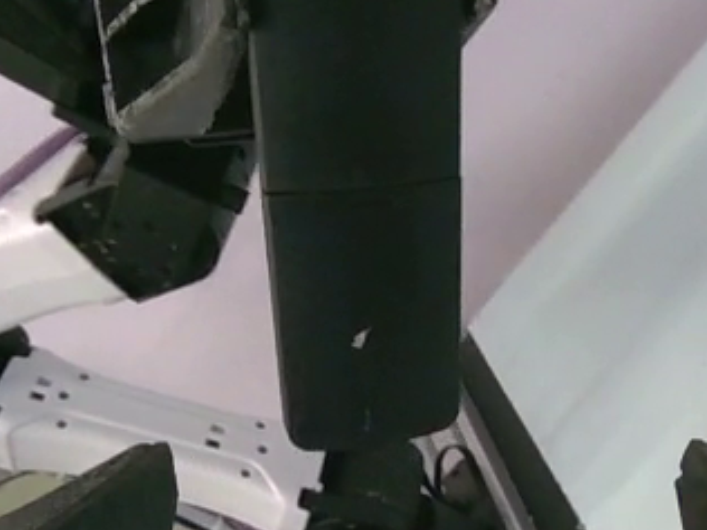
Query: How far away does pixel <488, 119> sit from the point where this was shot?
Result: 79.4 centimeters
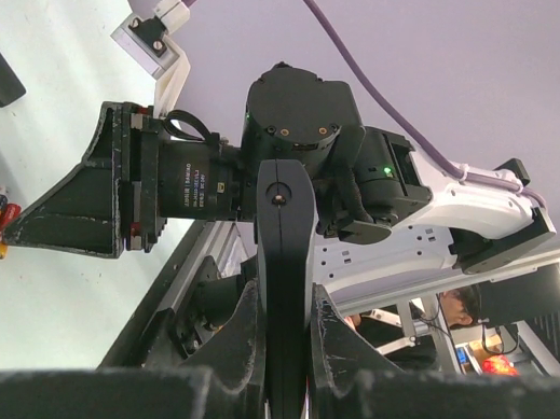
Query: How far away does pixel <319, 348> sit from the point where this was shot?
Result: 8.5 centimeters
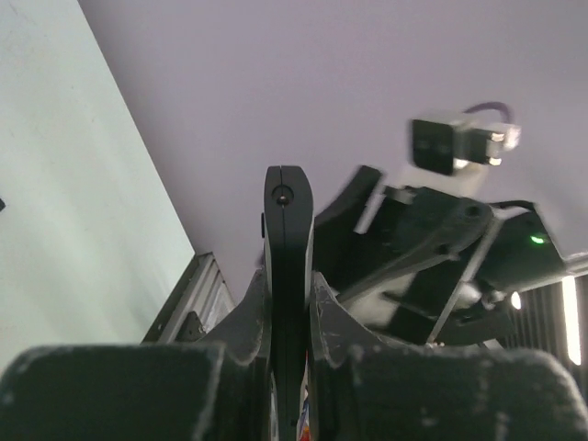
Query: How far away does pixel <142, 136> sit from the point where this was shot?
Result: 72.0 centimeters
